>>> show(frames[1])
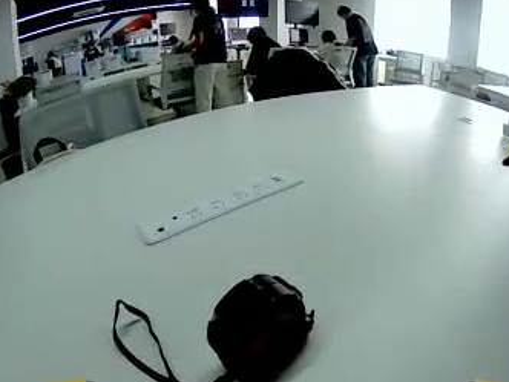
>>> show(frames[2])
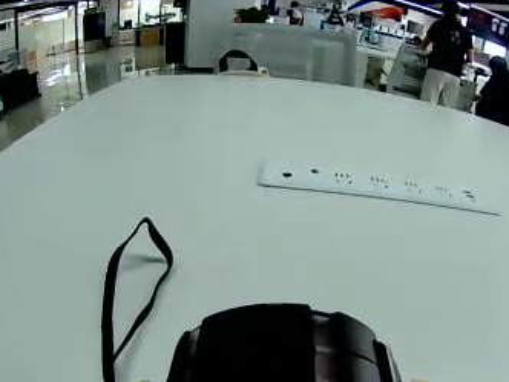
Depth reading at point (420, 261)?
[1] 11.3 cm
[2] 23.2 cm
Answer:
[2]
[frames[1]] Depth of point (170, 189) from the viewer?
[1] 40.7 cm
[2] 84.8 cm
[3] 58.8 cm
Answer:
[3]
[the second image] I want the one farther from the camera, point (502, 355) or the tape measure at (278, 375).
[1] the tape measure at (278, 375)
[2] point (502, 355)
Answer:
[2]
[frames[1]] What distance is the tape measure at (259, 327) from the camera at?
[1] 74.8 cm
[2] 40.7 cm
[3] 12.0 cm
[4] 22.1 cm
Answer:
[4]
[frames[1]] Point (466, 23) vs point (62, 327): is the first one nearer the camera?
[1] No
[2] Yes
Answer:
[1]
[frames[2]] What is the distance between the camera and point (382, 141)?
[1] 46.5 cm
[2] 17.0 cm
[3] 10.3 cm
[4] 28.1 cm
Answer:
[1]
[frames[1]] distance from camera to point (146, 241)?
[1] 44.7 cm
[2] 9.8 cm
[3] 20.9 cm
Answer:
[1]
